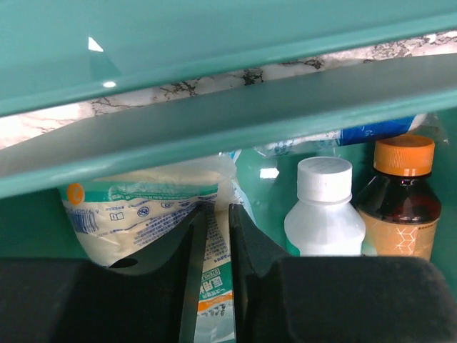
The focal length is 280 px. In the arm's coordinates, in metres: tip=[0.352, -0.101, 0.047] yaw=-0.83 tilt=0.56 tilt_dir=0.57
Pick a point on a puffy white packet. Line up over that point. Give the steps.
Puffy white packet: pixel (136, 207)
Going straight down, the gripper lands at: (217, 210)
Offset right in the picture ≈ -0.039 m
Offset up in the picture ≈ 0.010 m
Picture right, in the arm's axes = (cos(yaw), sin(yaw)) = (cos(-0.83), sin(-0.83)) = (0.675, -0.738)
Picture up, in the arm's axes = (-sin(yaw), cos(yaw)) = (0.738, 0.675)
Move = offset right × picture right + offset up × picture up = -0.039 × (0.675, -0.738) + 0.010 × (0.738, 0.675) = (-0.019, 0.036) m
Goal = tip + move = (0.352, -0.101) + (-0.019, 0.036) = (0.333, -0.065) m
Length of the move = √((-0.019)² + 0.036²) = 0.041 m
Lined up before the move (within 0.02 m)? 0.041 ≥ 0.02, so no
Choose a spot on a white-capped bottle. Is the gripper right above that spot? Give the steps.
White-capped bottle: pixel (325, 207)
Going straight down, the gripper lands at: (217, 210)
Offset right in the picture ≈ 0.057 m
Offset up in the picture ≈ 0.000 m
Picture right, in the arm's axes = (cos(yaw), sin(yaw)) = (cos(-0.83), sin(-0.83)) = (0.675, -0.738)
Picture up, in the arm's axes = (-sin(yaw), cos(yaw)) = (0.738, 0.675)
Move = offset right × picture right + offset up × picture up = 0.057 × (0.675, -0.738) + 0.000 × (0.738, 0.675) = (0.038, -0.042) m
Goal = tip + move = (0.352, -0.101) + (0.038, -0.042) = (0.390, -0.143) m
Length of the move = √(0.038² + (-0.042)²) = 0.057 m
Lined up (within 0.02 m)? 0.057 ≥ 0.02, so no
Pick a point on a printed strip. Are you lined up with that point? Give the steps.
Printed strip: pixel (214, 286)
Going straight down, the gripper lands at: (217, 210)
Offset right in the picture ≈ -0.003 m
Offset up in the picture ≈ -0.038 m
Picture right, in the arm's axes = (cos(yaw), sin(yaw)) = (cos(-0.83), sin(-0.83)) = (0.675, -0.738)
Picture up, in the arm's axes = (-sin(yaw), cos(yaw)) = (0.738, 0.675)
Move = offset right × picture right + offset up × picture up = -0.003 × (0.675, -0.738) + (-0.038) × (0.738, 0.675) = (-0.030, -0.023) m
Goal = tip + move = (0.352, -0.101) + (-0.030, -0.023) = (0.322, -0.124) m
Length of the move = √((-0.030)² + (-0.023)²) = 0.038 m
Lined up (within 0.02 m)? 0.038 ≥ 0.02, so no
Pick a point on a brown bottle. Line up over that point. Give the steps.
Brown bottle: pixel (400, 207)
Going straight down, the gripper lands at: (217, 210)
Offset right in the picture ≈ 0.099 m
Offset up in the picture ≈ 0.000 m
Picture right, in the arm's axes = (cos(yaw), sin(yaw)) = (cos(-0.83), sin(-0.83)) = (0.675, -0.738)
Picture up, in the arm's axes = (-sin(yaw), cos(yaw)) = (0.738, 0.675)
Move = offset right × picture right + offset up × picture up = 0.099 × (0.675, -0.738) + 0.000 × (0.738, 0.675) = (0.067, -0.073) m
Goal = tip + move = (0.352, -0.101) + (0.067, -0.073) = (0.419, -0.174) m
Length of the move = √(0.067² + (-0.073)²) = 0.099 m
Lined up before the move (within 0.02 m)? 0.099 ≥ 0.02, so no
